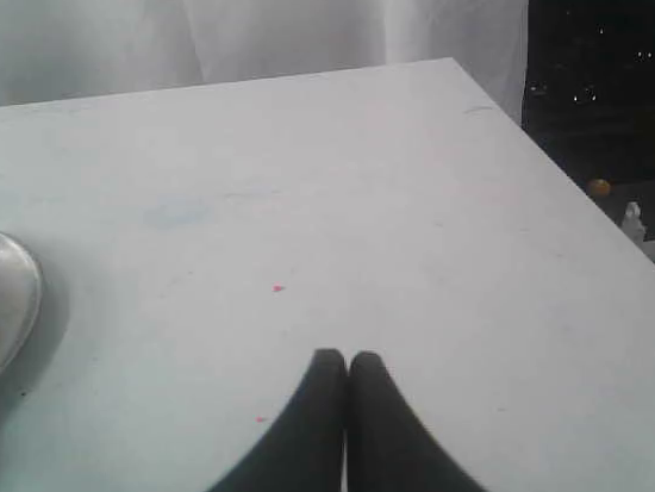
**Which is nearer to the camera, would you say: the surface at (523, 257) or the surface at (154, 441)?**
The surface at (154, 441).

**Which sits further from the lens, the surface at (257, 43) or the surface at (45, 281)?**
The surface at (257, 43).

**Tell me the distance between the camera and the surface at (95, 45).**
70.8 cm.

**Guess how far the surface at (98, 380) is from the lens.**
34.1 cm.

